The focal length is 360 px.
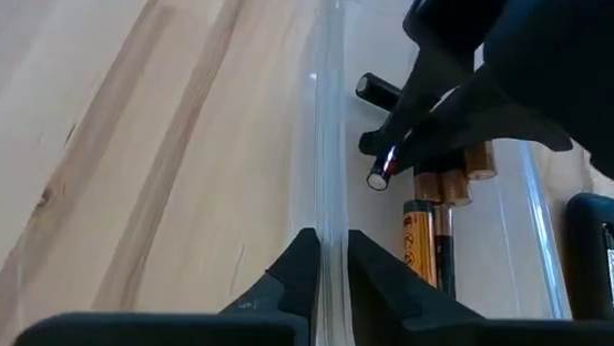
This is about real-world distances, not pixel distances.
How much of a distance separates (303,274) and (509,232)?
17.3cm

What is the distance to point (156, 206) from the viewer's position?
0.577ft

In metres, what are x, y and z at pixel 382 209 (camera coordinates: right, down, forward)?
(0.040, 0.019, 0.188)

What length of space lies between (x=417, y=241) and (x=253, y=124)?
0.104 m

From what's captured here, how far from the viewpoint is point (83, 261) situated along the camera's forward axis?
0.534 feet

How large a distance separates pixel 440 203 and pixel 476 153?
0.094 ft

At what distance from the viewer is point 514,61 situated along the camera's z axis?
0.333 feet

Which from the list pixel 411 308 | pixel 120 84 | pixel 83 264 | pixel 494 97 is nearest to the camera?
pixel 411 308

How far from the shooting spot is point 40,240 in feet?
0.534

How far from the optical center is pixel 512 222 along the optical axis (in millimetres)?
206

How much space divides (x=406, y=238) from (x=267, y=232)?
0.222 ft

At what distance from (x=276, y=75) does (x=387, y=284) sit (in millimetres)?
164

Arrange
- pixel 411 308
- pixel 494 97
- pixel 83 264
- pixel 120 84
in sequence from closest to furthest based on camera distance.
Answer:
1. pixel 411 308
2. pixel 494 97
3. pixel 83 264
4. pixel 120 84

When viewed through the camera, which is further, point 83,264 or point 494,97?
point 83,264

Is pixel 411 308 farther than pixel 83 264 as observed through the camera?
No

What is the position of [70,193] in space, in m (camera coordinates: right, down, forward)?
(-0.116, 0.010, 0.171)

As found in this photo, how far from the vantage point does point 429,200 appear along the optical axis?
176 millimetres

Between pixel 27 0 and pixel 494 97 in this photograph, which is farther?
pixel 27 0

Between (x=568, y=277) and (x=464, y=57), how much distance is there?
0.166m

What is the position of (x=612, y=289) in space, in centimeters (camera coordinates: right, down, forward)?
(16.9, 6.5, 19.8)

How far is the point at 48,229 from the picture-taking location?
16.5 centimetres

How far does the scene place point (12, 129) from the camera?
0.177 m

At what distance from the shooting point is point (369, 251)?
0.088m
